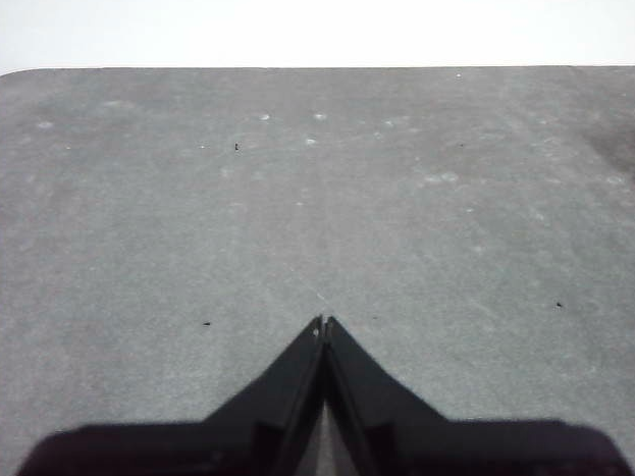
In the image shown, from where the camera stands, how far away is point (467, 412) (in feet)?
0.748

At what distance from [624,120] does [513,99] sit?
0.129 m

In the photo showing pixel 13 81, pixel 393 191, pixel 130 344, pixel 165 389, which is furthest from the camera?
pixel 13 81

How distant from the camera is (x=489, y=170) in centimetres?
43.8

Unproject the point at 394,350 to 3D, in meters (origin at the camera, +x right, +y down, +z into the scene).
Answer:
(0.043, 0.063, 0.259)

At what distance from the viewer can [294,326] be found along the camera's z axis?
0.896 ft

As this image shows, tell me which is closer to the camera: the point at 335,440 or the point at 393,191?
the point at 335,440

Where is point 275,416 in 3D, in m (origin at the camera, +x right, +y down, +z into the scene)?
(-0.007, 0.031, 0.080)

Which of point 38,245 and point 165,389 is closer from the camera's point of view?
point 165,389

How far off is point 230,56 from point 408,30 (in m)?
0.266

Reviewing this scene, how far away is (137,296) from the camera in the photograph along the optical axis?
0.294 metres

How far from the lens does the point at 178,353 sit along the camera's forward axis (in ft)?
0.842

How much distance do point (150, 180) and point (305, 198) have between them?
0.140 metres

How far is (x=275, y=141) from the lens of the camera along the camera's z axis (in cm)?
48.8

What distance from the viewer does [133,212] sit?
372 mm

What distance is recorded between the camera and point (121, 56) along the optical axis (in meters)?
0.682

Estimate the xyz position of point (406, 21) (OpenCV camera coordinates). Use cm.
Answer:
(13.0, -31.7, 68.1)

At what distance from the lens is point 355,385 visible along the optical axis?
9.1 cm

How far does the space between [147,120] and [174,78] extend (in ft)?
0.498

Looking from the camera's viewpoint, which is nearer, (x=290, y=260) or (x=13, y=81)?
(x=290, y=260)

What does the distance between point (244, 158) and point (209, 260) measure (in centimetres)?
16.1

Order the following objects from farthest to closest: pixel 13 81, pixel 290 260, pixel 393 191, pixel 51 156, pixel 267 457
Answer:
pixel 13 81, pixel 51 156, pixel 393 191, pixel 290 260, pixel 267 457

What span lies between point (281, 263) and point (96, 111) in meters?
0.366
